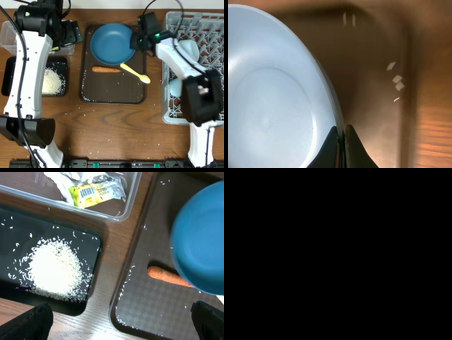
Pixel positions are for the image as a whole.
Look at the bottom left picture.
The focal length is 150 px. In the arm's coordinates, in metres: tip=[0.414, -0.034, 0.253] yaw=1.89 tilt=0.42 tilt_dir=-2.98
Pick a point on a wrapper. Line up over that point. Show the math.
Wrapper: at (94, 193)
Where the gripper would land: (112, 266)
Offset right in the picture ≈ -0.036 m
Offset up in the picture ≈ 0.147 m
Picture right, in the arm's axes = (cos(yaw), sin(yaw)) = (cos(1.89), sin(1.89)) = (-0.314, 0.949)
Picture up, in the arm's axes = (-sin(yaw), cos(yaw)) = (-0.949, -0.314)
Move = offset right × picture right + offset up × picture up = -0.036 × (-0.314, 0.949) + 0.147 × (-0.949, -0.314) = (-0.128, -0.080) m
Goal = tip + move = (0.414, -0.034) + (-0.128, -0.080) = (0.286, -0.114) m
Length of the move = √((-0.128)² + (-0.080)²) = 0.151 m
Already lined up (within 0.02 m)? 0.151 ≥ 0.02, so no
